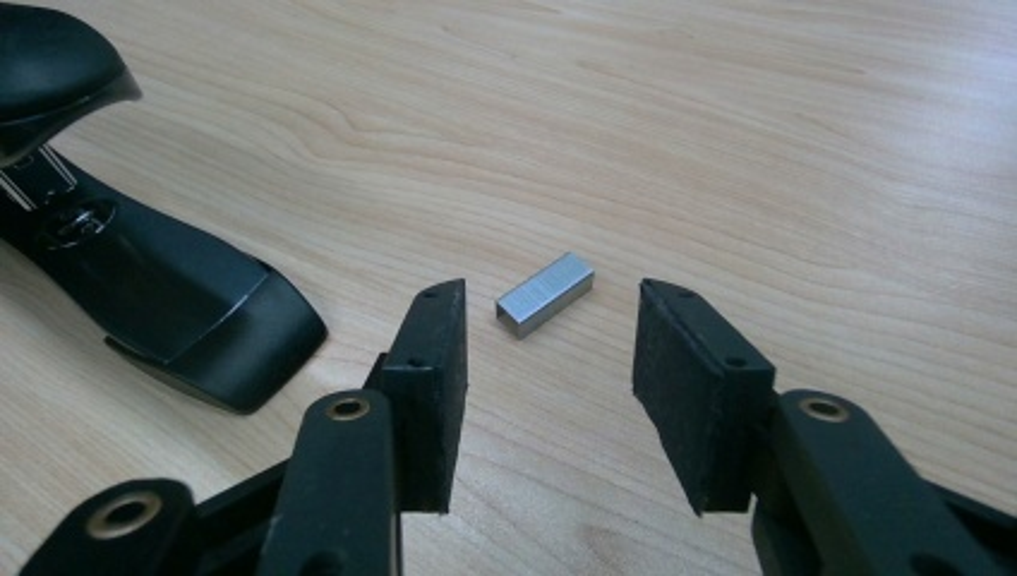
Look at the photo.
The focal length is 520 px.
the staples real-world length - 0.036 m.
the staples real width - 0.015 m.
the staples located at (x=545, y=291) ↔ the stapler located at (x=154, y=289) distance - 0.132 m.
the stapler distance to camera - 0.175 m.
